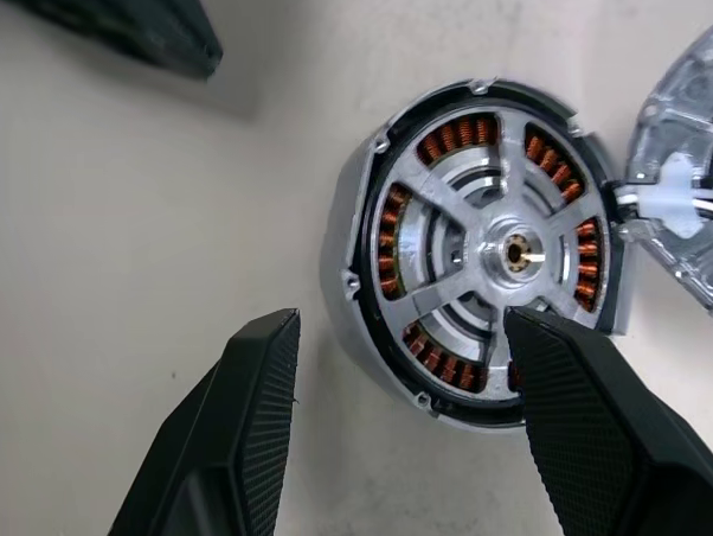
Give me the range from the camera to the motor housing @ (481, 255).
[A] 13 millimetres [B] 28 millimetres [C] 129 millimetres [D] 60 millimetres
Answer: [C]
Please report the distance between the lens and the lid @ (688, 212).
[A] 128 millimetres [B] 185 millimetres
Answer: [A]
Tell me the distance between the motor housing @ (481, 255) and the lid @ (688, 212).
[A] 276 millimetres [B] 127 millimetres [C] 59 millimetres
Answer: [C]
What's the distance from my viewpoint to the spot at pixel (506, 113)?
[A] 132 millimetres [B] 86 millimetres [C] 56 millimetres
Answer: [A]
